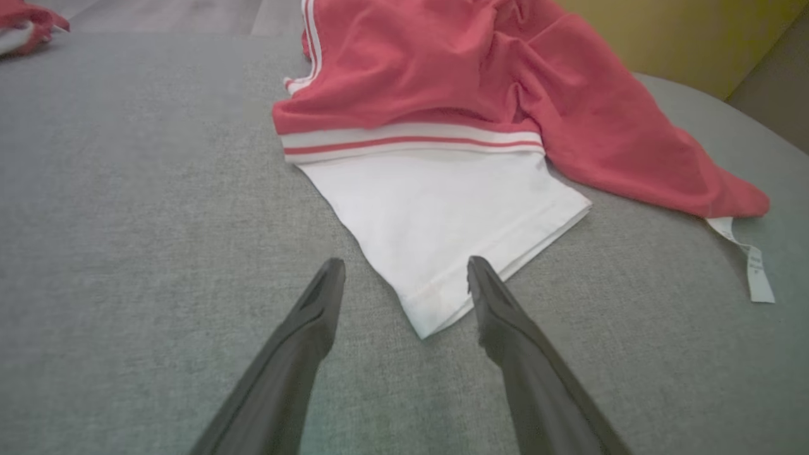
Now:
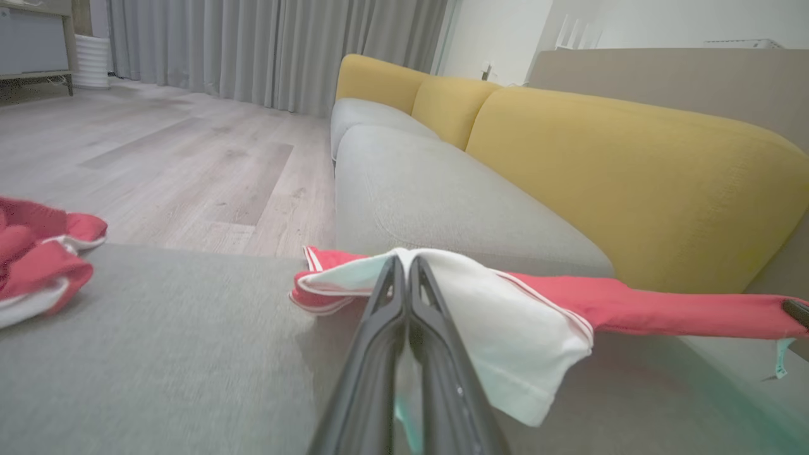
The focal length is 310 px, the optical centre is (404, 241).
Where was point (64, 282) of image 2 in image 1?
[30, 24]
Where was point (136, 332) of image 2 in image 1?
[96, 53]
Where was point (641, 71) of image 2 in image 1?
out of view
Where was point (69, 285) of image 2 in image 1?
[35, 27]
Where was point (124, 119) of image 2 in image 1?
out of view
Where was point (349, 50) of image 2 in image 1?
out of view
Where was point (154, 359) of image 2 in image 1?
[111, 62]
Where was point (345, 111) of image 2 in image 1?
out of view
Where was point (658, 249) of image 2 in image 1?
[647, 34]
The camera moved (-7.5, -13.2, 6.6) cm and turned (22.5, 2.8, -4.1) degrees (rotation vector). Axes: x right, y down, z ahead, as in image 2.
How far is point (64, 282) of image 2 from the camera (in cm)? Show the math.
Match in image 1: (30, 24)
Lens distortion: too large to triangulate
Estimated depth ≈ 19.6 cm
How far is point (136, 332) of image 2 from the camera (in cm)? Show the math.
Match in image 1: (96, 53)
Lens distortion: too large to triangulate
Estimated depth ≈ 19.8 cm
